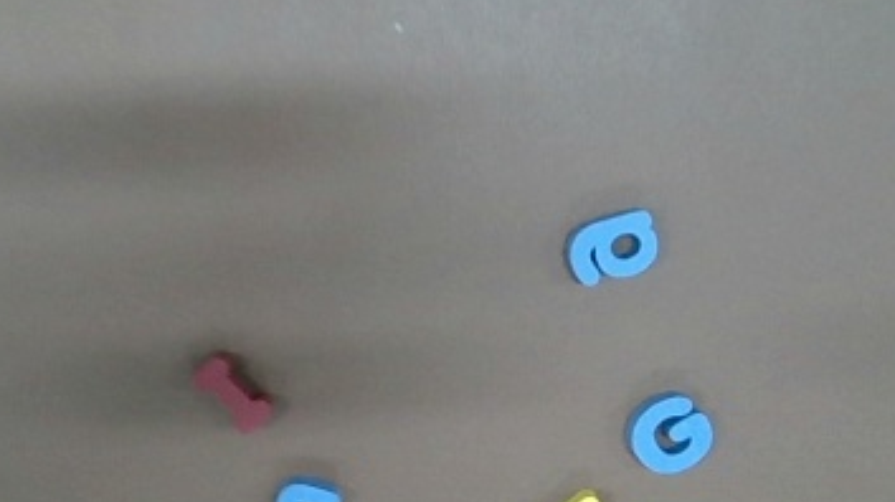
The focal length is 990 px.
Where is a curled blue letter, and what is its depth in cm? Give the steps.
Position in the image: (670, 419)
Opposite edges: (641, 463), (697, 408)
Size in pixels = √((697 - 641)² + (463 - 408)²) = 78 px
Real size ≈ 3.2 cm
Depth = focal length × real size / size in pixels = 990 × 3.2 / 78 = 40.6 cm
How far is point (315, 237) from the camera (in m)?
0.379
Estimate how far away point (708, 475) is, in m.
0.408
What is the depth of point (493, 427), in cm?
40.0
